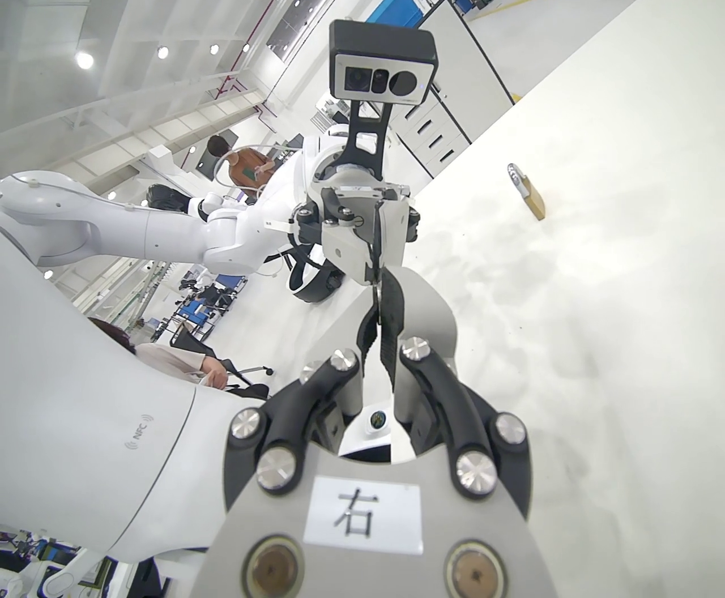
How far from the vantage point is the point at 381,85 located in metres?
0.170

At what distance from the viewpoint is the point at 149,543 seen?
27.1 cm

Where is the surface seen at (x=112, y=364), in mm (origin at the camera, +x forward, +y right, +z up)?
(305, -311, -94)

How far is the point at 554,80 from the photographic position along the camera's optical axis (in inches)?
16.33

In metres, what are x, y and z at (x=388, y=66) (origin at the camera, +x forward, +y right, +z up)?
(0.158, 0.014, 0.136)

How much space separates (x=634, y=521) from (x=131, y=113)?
612.4 centimetres

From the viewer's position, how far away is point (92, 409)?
10.50 inches

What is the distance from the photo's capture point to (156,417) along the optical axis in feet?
1.013

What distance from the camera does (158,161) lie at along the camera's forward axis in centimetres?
398.7

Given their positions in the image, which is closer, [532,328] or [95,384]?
[532,328]

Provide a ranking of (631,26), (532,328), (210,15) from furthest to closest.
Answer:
1. (210,15)
2. (631,26)
3. (532,328)

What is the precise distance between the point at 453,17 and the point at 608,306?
231.5 centimetres

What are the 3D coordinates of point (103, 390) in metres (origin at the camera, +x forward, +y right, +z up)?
(0.282, -0.302, -0.117)

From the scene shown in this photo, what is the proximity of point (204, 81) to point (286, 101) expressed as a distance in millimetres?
1734

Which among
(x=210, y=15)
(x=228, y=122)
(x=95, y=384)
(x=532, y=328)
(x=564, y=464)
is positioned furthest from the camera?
(x=228, y=122)

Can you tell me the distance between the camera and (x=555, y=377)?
0.633ft

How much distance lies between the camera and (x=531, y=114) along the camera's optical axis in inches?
16.22

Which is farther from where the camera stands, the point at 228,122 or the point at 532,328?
the point at 228,122

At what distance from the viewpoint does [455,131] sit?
2020 millimetres

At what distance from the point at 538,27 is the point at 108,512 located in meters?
4.455

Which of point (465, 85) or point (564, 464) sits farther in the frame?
point (465, 85)

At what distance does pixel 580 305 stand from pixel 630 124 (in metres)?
0.218

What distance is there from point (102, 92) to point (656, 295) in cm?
542.1
